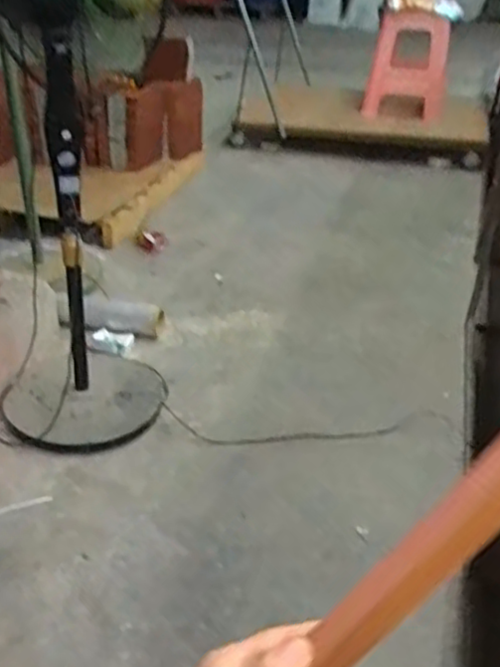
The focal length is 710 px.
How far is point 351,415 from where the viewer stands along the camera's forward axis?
1.851 m

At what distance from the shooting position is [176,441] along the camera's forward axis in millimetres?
1761

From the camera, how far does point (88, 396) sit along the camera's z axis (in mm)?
1805

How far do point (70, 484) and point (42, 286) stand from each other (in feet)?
2.137

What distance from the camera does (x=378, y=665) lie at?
1.222m

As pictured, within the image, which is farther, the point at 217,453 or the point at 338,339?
the point at 338,339

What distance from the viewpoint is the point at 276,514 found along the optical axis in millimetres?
1602

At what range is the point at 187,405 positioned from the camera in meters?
1.891

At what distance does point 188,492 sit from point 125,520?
0.526ft

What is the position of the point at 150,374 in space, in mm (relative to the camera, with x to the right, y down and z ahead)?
(-283, 117, 2000)

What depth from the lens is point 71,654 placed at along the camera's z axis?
1210mm

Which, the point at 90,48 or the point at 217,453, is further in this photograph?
the point at 217,453

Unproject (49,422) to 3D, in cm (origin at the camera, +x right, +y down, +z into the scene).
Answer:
(-50.4, 22.5, 174.0)

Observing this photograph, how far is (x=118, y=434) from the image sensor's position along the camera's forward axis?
5.728 ft

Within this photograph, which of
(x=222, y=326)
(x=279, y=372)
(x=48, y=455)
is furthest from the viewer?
(x=222, y=326)

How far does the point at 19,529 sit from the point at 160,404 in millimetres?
540

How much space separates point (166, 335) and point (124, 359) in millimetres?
192

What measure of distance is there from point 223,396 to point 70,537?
62.7 cm

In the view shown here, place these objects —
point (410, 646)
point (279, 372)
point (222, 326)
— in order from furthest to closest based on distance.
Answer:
point (222, 326), point (279, 372), point (410, 646)

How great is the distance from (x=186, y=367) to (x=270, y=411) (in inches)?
13.09

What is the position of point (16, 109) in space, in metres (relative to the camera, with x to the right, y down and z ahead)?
(-0.743, -0.707, 2.252)

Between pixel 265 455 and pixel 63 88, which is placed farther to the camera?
pixel 265 455

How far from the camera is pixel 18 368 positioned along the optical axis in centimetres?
185.6
